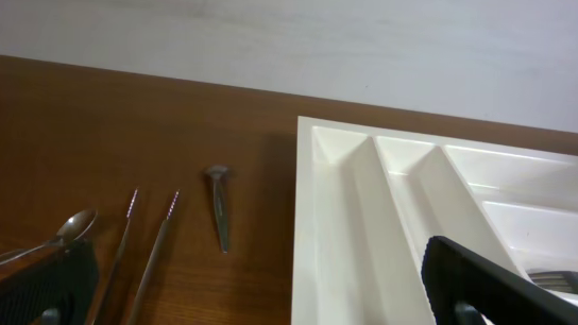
which way to nudge the arm for the spoon at <75, 225>, left or right
Answer:
Left
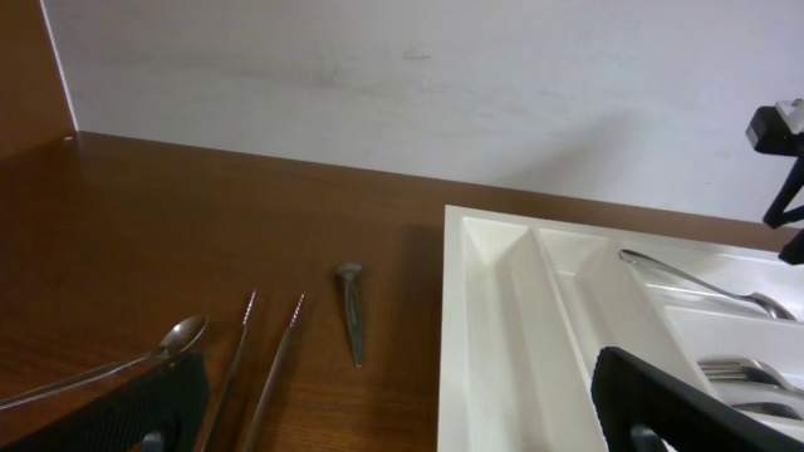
which way to nudge the arm for the spoon at <182, 334>, left or right
Answer:
Left
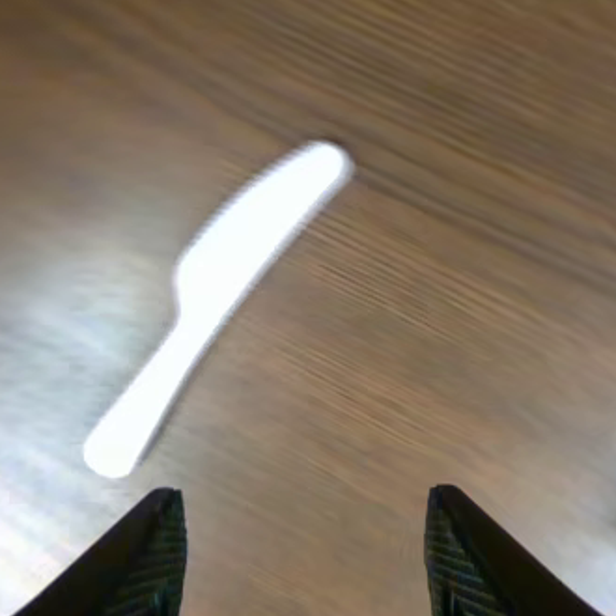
which way to nudge the arm for the white plastic knife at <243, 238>, left or right
Answer:
Left
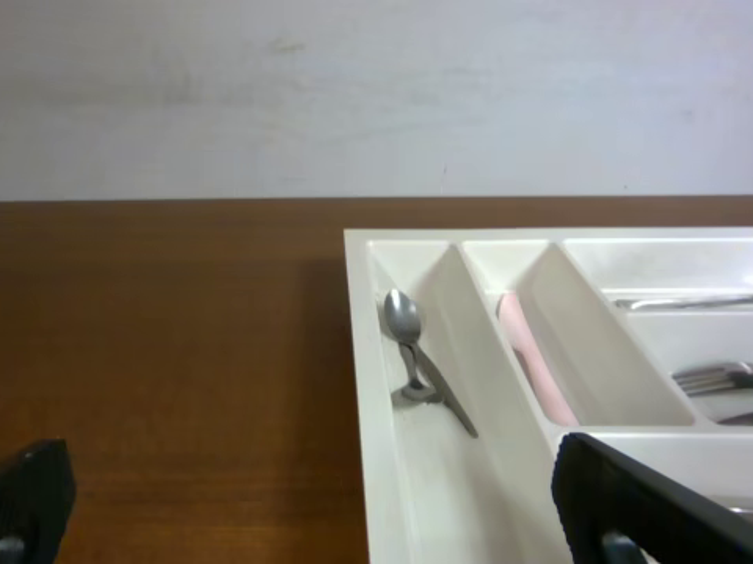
which way to nudge the arm for the fork at <725, 376>, left or right
Answer:
Right
